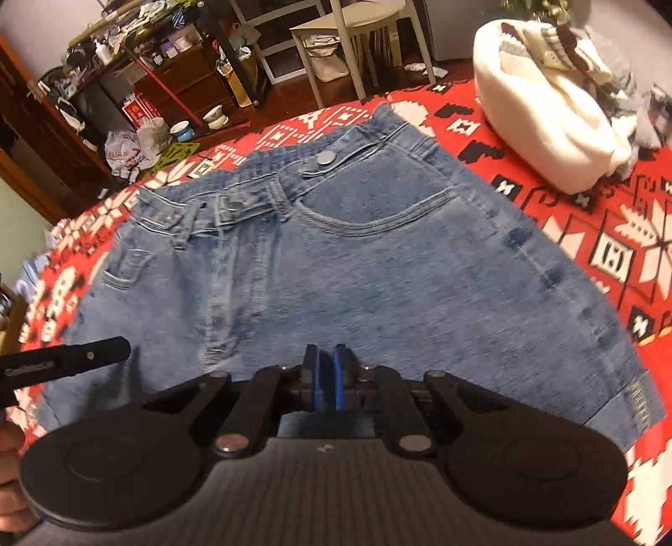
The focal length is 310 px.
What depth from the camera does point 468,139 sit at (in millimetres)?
238

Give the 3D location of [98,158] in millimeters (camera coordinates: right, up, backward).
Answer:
(-1547, 803, -1619)

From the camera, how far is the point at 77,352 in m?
0.145

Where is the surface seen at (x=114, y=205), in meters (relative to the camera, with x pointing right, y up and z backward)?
(-0.332, 0.111, -0.404)

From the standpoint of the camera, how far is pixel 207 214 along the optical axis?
0.263 m

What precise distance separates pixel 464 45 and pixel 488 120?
4.732 feet

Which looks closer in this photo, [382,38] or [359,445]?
[359,445]

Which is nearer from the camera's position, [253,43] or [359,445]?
[359,445]

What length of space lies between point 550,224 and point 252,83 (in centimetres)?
166.2

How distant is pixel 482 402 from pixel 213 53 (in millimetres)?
1890

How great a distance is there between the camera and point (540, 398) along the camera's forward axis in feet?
0.397

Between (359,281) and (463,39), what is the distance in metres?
1.612

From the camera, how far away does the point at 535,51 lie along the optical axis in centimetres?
13.5

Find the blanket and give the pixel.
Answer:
(609,235)

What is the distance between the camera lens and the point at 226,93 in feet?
4.866

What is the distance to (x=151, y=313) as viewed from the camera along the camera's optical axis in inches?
9.06

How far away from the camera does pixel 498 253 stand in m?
0.168

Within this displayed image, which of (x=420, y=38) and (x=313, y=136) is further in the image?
(x=420, y=38)
